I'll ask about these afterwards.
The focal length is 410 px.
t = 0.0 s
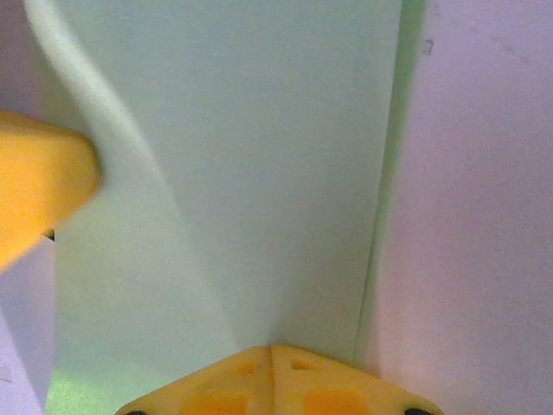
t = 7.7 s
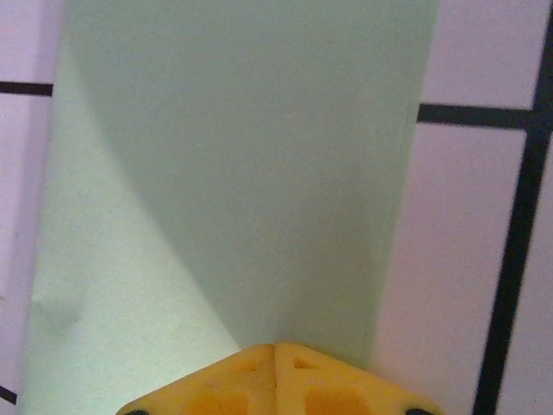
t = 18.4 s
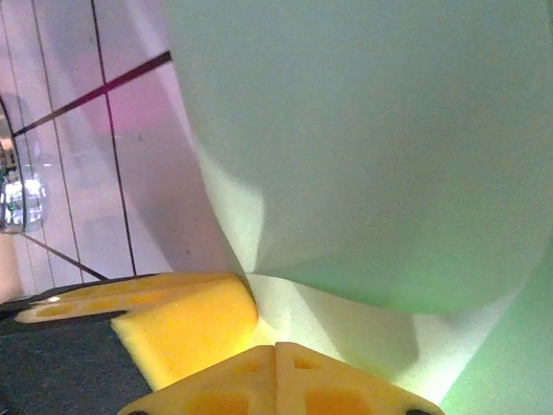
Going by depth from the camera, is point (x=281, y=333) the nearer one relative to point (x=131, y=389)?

no

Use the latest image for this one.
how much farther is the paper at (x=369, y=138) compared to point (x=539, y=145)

2.2 cm

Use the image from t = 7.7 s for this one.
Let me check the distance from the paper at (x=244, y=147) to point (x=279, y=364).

4.8 cm

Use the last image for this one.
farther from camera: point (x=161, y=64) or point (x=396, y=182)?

point (x=161, y=64)

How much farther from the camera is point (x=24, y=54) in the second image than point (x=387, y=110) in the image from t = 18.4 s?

4.6 cm

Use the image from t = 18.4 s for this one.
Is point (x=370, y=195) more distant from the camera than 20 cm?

no

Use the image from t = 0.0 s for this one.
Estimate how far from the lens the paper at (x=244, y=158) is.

7.5 cm

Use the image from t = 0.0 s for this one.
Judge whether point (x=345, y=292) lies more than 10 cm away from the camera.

no

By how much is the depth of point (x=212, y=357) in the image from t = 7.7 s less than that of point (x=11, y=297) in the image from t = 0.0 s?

2.6 cm

